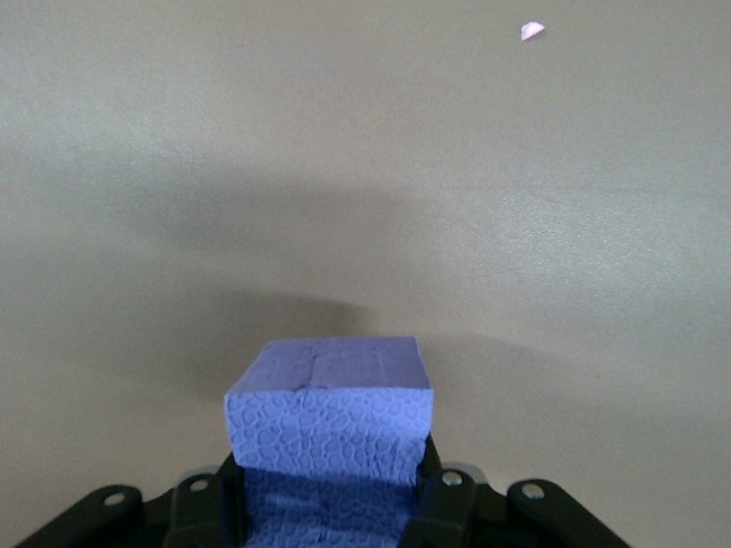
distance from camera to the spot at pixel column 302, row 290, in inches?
Estimated at 9.1 in.
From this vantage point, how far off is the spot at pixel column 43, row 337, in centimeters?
That's 24.4 cm.
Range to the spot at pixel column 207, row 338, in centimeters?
23.8 cm from the camera.
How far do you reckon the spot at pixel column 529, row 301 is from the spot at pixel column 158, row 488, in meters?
I get 0.233 m.
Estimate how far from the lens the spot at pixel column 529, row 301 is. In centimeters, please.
The depth is 22.5 cm.
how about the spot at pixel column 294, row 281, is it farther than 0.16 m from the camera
Yes
